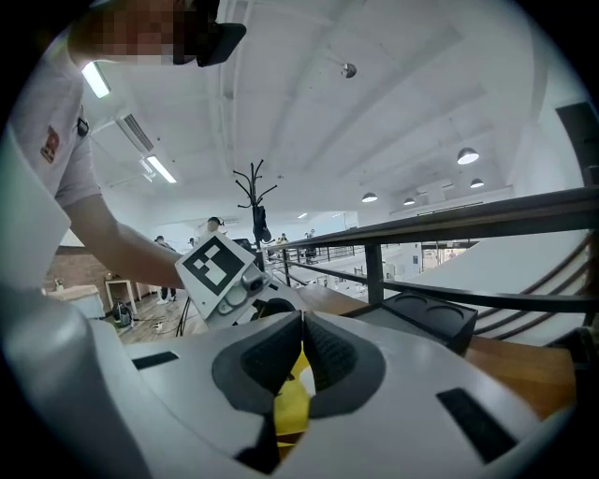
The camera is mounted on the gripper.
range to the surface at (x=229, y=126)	2524 millimetres.
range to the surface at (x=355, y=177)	5685 millimetres.
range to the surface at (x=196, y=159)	3263 millimetres.
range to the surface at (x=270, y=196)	5258 millimetres.
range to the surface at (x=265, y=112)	2504 millimetres.
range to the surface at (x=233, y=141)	2981 millimetres.
